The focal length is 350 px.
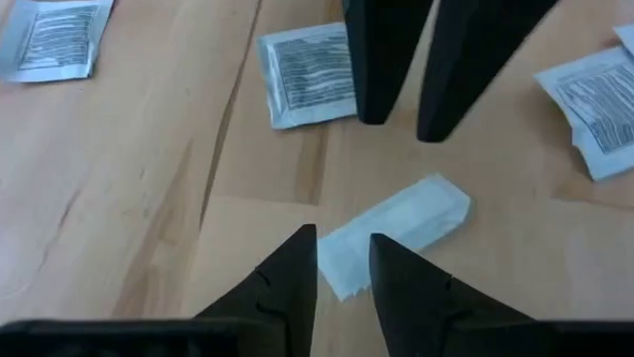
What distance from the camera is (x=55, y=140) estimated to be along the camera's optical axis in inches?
5.82

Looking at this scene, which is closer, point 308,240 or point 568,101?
point 308,240

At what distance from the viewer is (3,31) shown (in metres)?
0.176

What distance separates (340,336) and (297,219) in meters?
0.043

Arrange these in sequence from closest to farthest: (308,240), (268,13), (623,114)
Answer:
(308,240) < (623,114) < (268,13)

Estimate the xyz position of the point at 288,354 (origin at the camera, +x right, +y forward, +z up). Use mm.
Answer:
(-6, 68, -35)

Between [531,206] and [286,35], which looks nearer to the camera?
[531,206]

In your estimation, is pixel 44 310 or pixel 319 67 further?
pixel 319 67

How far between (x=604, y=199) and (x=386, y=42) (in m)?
0.100

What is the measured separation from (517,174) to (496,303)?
87 mm

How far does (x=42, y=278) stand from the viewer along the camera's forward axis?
0.123m

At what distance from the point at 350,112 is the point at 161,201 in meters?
0.085

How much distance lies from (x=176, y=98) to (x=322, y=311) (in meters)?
0.112

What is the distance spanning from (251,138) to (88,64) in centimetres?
9.3

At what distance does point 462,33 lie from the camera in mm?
89

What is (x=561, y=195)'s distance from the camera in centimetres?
13.1

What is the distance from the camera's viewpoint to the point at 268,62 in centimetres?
16.3

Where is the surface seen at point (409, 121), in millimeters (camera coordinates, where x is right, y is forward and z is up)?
(39, 147, 24)

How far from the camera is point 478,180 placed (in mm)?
134

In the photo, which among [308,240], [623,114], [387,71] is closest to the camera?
[308,240]

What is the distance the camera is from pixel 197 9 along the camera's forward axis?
0.181m

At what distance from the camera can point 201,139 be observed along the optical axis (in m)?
0.146

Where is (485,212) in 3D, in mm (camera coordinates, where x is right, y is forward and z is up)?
(62, 129, -13)
